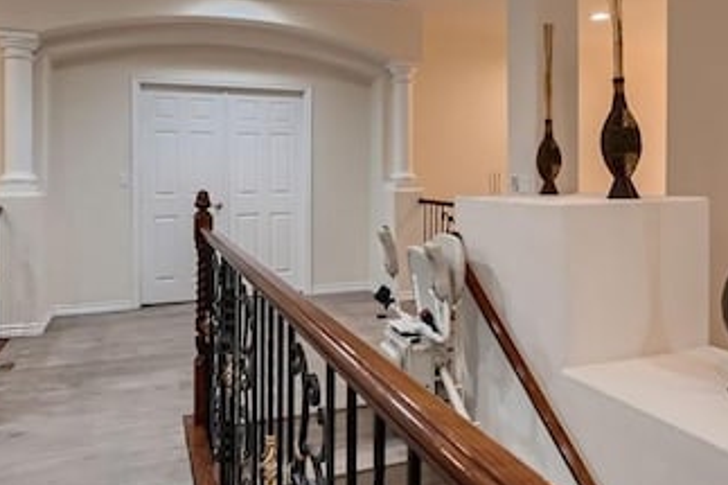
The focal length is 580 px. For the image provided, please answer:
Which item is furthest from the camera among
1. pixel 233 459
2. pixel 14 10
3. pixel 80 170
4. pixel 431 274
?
pixel 80 170

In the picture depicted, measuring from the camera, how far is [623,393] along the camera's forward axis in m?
1.92

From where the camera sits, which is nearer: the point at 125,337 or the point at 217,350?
the point at 217,350

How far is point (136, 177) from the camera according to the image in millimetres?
5007

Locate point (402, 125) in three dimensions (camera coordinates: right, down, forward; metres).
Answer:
(0.37, -1.13, 5.40)

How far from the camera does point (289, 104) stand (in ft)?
17.9

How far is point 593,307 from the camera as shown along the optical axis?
6.96ft

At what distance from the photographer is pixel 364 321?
4.54 metres

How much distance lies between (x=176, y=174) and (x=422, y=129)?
8.15 ft

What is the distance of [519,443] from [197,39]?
4.10 m

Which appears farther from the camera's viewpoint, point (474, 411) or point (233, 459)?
point (474, 411)

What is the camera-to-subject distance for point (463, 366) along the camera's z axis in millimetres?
2809

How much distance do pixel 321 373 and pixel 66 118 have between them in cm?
311

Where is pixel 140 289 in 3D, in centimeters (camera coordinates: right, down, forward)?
(-192, 37, 515)

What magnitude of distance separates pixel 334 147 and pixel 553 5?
283cm

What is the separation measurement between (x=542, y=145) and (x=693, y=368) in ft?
4.48

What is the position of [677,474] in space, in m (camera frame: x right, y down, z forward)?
(0.88, 0.63, 1.72)

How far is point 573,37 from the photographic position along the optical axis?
330cm

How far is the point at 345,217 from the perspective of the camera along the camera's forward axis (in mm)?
5783

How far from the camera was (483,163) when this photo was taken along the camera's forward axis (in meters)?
6.28

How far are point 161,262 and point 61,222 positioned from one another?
866 mm

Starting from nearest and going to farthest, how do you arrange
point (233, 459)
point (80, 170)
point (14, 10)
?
point (233, 459), point (14, 10), point (80, 170)

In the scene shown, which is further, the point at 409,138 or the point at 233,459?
the point at 409,138
